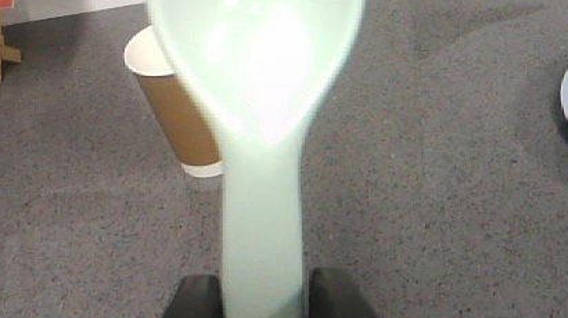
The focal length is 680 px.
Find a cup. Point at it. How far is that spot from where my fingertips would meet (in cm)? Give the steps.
Where the fingertips would meet: at (264, 317), depth ~ 12.0 cm
Cup: at (184, 127), depth ~ 59.8 cm
Ahead = object depth - fingertip depth = 59.8 - 12.0 = 47.8 cm
Right of the fingertips ~ -6.9 cm
Down from the fingertips ~ -4.7 cm
Straight-line distance = sqrt(ahead**2 + right**2 + down**2) = sqrt(47.8**2 + (-6.9)**2 + (-4.7)**2) = 48.5 cm
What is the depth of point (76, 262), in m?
0.59
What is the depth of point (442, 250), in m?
0.53
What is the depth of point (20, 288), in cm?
58.5
